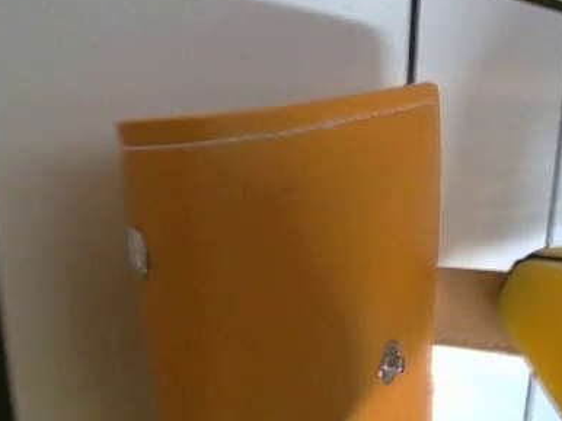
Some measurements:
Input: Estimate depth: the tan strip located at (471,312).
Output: 146 millimeters
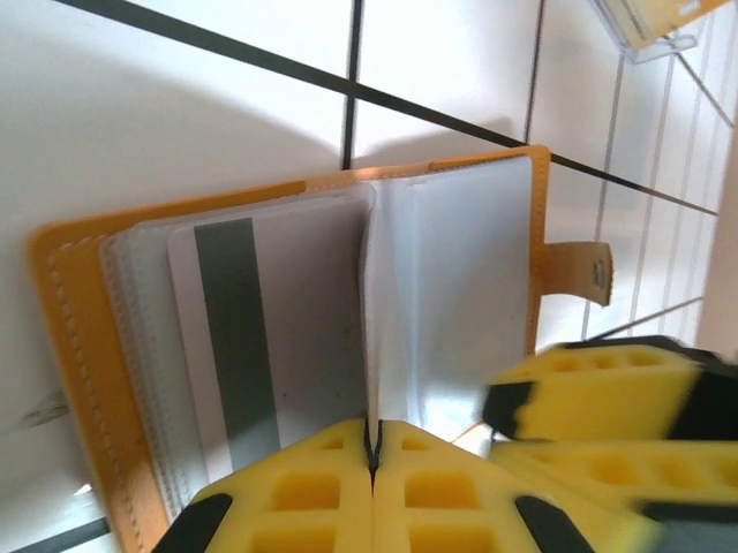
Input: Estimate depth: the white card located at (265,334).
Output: 103 millimeters
